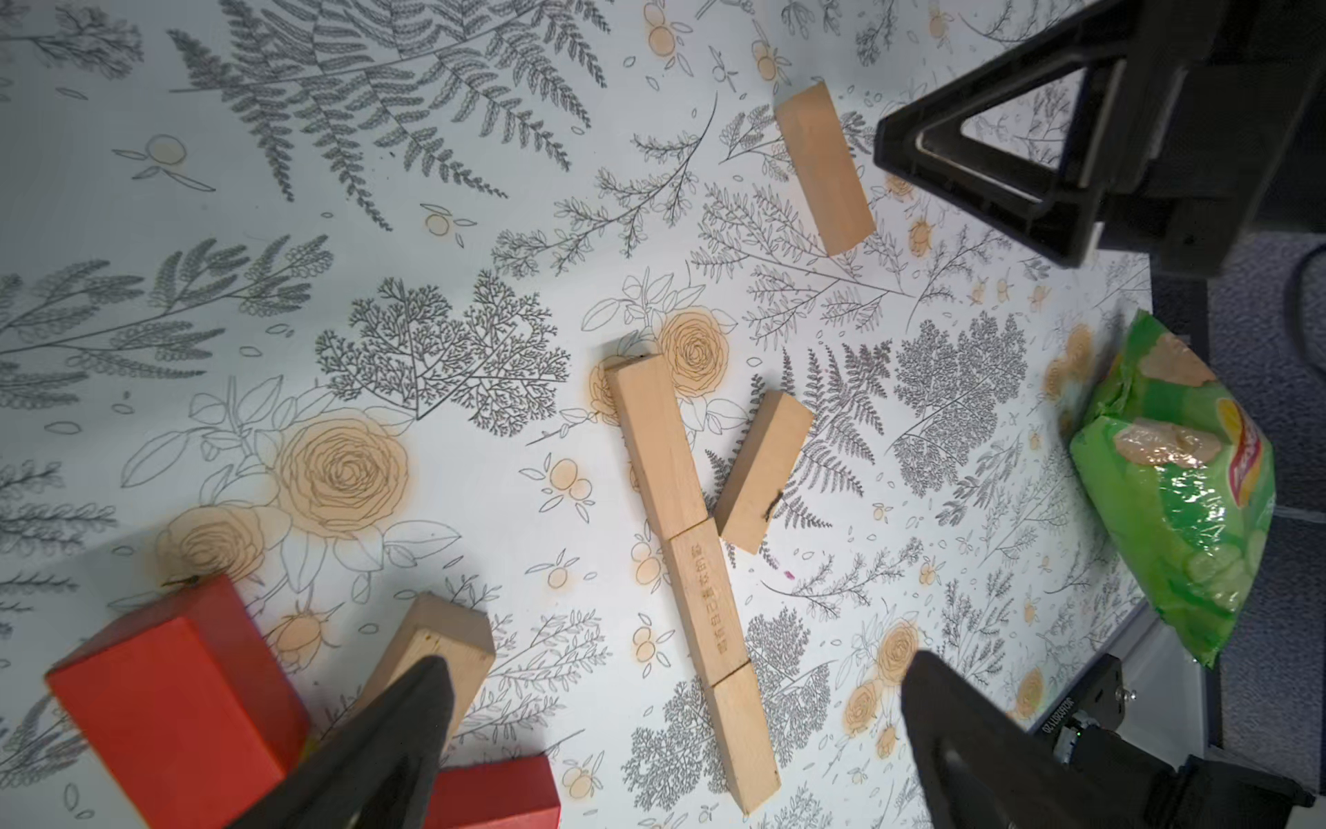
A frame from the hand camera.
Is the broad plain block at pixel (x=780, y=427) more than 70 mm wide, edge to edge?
no
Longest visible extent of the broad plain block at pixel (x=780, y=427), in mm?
Estimated 74 mm.
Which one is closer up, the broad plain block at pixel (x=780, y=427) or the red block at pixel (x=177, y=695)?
Looks like the red block.
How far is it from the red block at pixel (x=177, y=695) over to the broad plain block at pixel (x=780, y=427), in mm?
The distance is about 228 mm.
